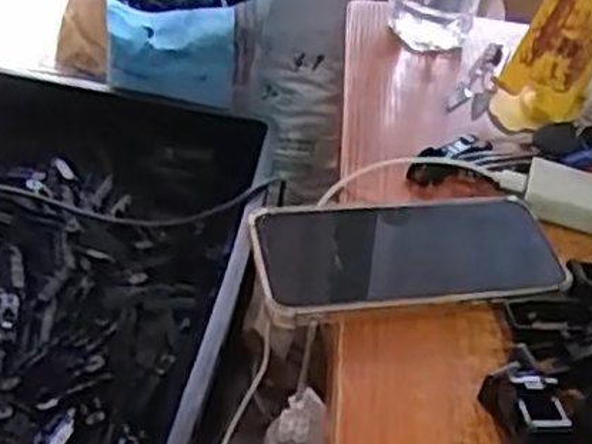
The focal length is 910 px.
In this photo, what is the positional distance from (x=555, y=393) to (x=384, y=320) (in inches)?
3.94

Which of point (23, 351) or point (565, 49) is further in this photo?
point (23, 351)

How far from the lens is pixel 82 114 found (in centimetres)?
111.8

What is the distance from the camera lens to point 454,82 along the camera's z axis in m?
0.665

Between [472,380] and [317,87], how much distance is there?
0.858m

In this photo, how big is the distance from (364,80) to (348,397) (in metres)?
0.273

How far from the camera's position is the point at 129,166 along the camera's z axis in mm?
1071

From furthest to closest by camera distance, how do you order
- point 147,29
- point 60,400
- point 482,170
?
point 147,29, point 60,400, point 482,170

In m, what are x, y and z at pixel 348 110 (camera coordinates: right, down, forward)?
(0.035, -0.072, 0.582)

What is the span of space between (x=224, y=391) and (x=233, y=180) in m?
0.265

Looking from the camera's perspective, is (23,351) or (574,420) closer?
(574,420)

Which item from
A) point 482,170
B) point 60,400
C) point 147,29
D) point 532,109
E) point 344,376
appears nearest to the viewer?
point 344,376

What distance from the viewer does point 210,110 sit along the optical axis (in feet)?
3.643

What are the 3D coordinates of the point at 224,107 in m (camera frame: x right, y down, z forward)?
(-0.083, -0.139, 1.117)

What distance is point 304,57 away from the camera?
4.059ft

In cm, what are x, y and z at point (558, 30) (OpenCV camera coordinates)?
(17.4, -12.7, 58.0)

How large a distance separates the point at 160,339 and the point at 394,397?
49.7cm

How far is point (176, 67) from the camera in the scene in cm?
109.1

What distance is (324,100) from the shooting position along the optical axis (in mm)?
1260

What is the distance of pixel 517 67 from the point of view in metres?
0.607

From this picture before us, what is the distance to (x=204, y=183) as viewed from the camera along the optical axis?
111.3 centimetres

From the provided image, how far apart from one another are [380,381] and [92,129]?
0.762 m

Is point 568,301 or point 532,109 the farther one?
point 532,109
